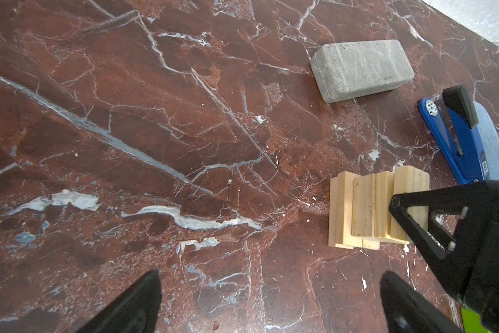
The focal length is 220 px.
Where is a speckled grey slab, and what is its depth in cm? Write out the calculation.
Location: (356, 69)
Edge pixels: (356, 42), (368, 94)
Size in the image = sqrt((368 - 356)**2 + (94 - 42)**2) = 53 px
Real size ~ 7.0 cm
Depth = focal length * real size / size in the image = 220 * 7.0 / 53 = 29.1 cm
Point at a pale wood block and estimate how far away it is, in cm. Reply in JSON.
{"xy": [362, 219], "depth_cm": 22.1}
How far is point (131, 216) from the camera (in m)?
0.19
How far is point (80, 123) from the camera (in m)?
0.19
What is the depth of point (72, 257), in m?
0.17
